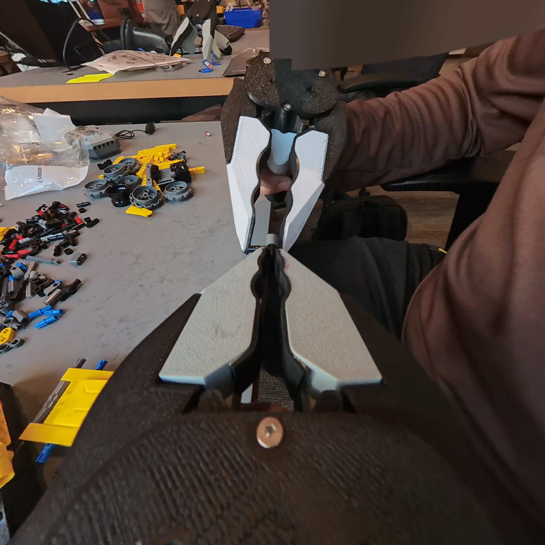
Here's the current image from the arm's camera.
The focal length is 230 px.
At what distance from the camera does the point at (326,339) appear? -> about 7.6 centimetres
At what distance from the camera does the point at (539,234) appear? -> about 15.8 centimetres
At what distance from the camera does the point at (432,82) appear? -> about 28.7 centimetres
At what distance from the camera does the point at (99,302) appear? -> about 21.4 centimetres
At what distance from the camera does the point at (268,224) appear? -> about 27.8 centimetres
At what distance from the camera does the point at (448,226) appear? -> about 127.3 centimetres
